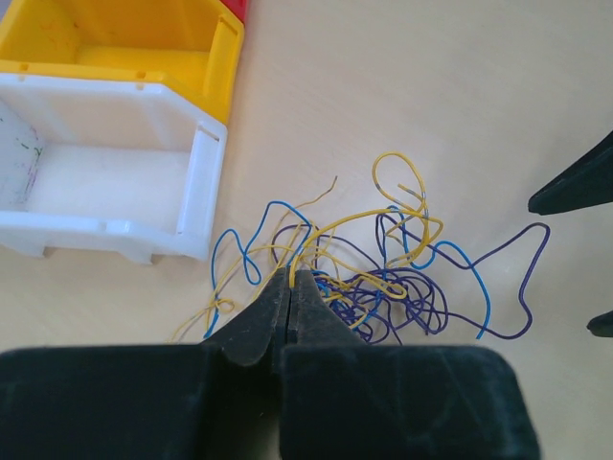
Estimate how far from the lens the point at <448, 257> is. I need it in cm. 32.3 cm
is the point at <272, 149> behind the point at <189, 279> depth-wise Yes
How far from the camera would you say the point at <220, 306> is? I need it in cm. 30.2 cm
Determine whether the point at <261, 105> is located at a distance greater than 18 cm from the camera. Yes
